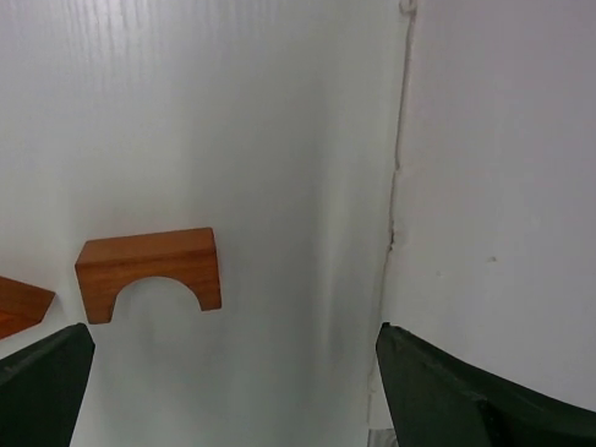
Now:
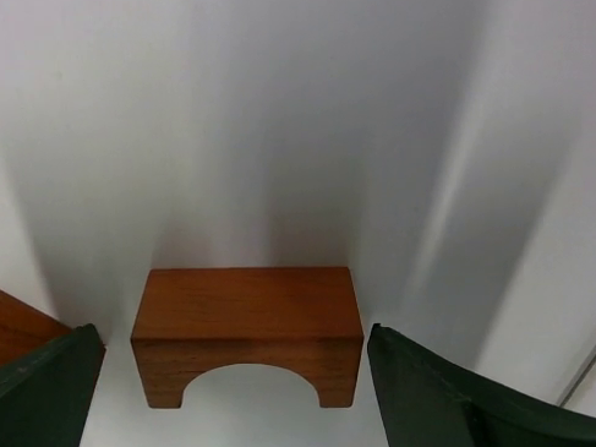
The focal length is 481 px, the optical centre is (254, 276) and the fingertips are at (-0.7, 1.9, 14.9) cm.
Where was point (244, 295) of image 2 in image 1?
[146, 243]
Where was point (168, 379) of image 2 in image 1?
[100, 295]
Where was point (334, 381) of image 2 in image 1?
[205, 285]
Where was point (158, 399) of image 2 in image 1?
[95, 315]
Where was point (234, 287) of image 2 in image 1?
[141, 241]
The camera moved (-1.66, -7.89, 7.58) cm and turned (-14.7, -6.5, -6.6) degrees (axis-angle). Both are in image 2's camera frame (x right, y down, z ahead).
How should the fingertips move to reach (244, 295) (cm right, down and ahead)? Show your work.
Same point in image 1: (146, 243)
Lens distortion: small
Without the rotation = (146, 243) rotated by (14.7, 6.5, 6.6) degrees = (210, 106)
Shift in y = 106 - 295 = -189 px
Pixels from centre = 106 - 276 = -170 px
Depth = (focal length * move down - pixels from centre * move ahead) / shift = (481 * (-7.89) - (-170) * 7.58) / (-189) = (-3795.09 - (-1288.6)) / (-189) = -2506.49 / (-189) = 13.3 cm
Right of the camera = (x - centre x) * depth / focal length = (244 - 254) * 13.3 / 481 = -0.3 cm
Down from the camera = (y - centre y) * depth / focal length = (295 - 276) * 13.3 / 481 = 0.5 cm
Offset = (right, down, depth) - fingertips = (-0.3, 0.5, 13.3) - (-0.7, 1.9, 14.9) = (0.4, -1.4, -1.6) cm
Between the fingers? no
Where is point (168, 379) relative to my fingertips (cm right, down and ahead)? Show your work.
Same point in image 1: (100, 295)
Lens distortion: small
Without the rotation = (100, 295) rotated by (14.7, 6.5, 6.6) degrees = (161, 156)
Shift in y = 156 - 379 = -223 px
Pixels from centre = 156 - 276 = -120 px
Depth = (focal length * move down - pixels from centre * move ahead) / shift = (481 * (-7.89) - (-120) * 7.58) / (-223) = (-3795.09 - (-909.6)) / (-223) = -2885.49 / (-223) = 12.9 cm
Right of the camera = (x - centre x) * depth / focal length = (168 - 254) * 12.9 / 481 = -2.3 cm
Down from the camera = (y - centre y) * depth / focal length = (379 - 276) * 12.9 / 481 = 2.8 cm
Offset = (right, down, depth) - fingertips = (-2.3, 2.8, 12.9) - (-0.7, 1.9, 14.9) = (-1.6, 0.9, -2.0) cm
Between the fingers? yes
